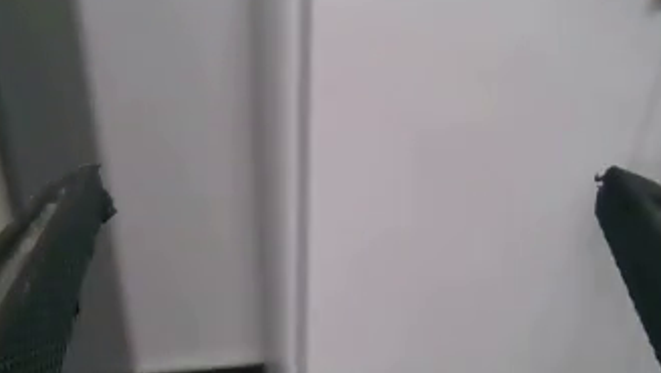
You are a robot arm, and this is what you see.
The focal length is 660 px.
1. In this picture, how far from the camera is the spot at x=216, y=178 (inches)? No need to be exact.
From the viewpoint of this photo, the spot at x=216, y=178 is 27 inches away.
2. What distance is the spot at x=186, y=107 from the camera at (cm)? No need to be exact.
The depth of the spot at x=186, y=107 is 65 centimeters.
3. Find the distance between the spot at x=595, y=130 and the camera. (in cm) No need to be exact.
From where the picture was taken, the spot at x=595, y=130 is about 43 centimeters away.
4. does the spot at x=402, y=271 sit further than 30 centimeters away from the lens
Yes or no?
yes
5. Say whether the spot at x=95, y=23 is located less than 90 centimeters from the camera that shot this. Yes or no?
yes
